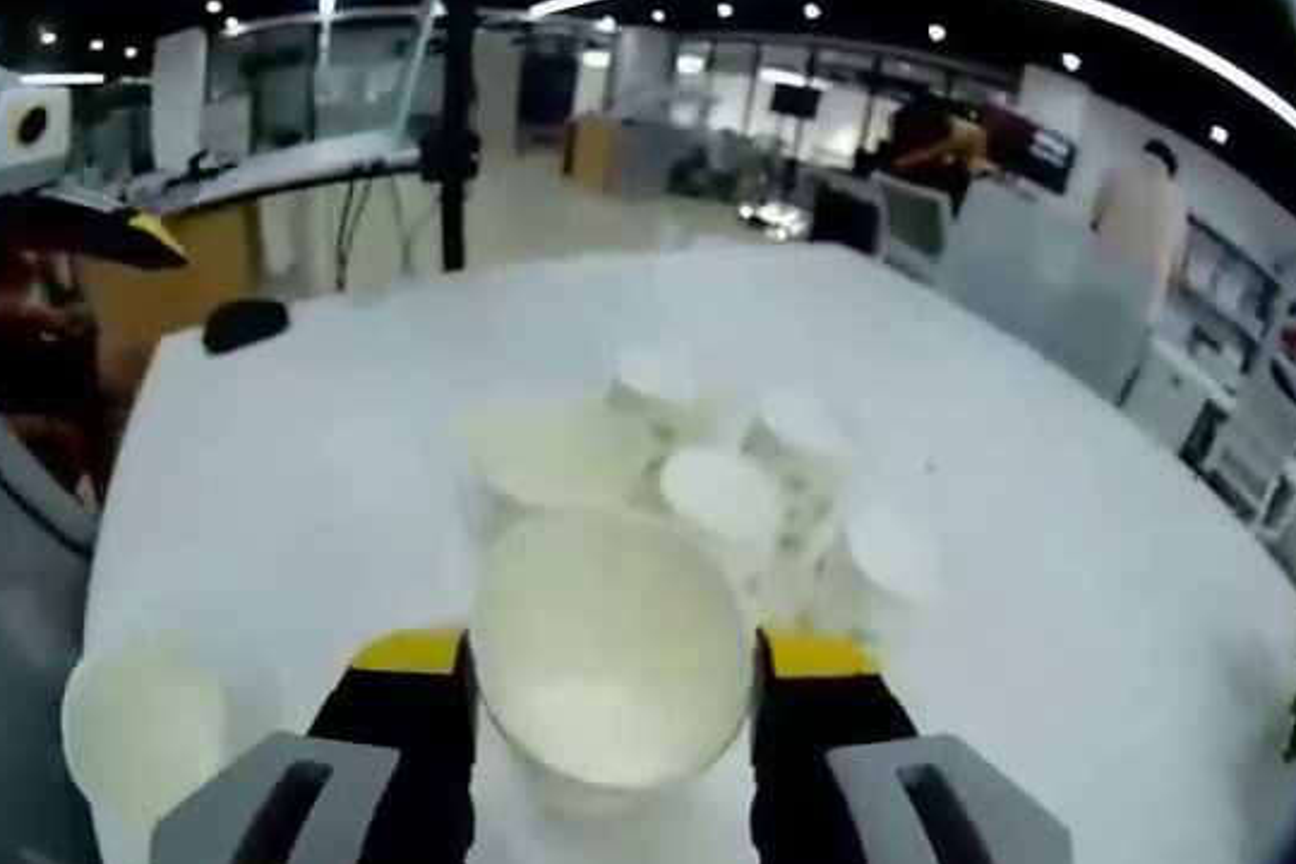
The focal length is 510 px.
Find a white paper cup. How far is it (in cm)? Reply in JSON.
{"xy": [548, 452], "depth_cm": 20.9}
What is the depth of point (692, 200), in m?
5.001
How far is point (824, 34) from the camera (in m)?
4.003
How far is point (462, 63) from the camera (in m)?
0.543
